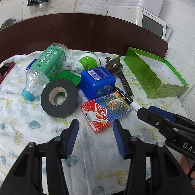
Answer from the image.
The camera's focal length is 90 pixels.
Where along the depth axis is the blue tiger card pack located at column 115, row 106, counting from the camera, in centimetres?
18.2 centimetres

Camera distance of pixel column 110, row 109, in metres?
0.174 metres

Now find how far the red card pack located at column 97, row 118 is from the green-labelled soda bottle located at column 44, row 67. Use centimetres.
14.8 centimetres

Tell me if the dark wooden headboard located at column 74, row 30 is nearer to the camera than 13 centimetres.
no

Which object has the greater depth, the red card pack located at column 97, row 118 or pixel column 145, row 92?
pixel column 145, row 92

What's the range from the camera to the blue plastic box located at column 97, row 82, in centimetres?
16.2 centimetres

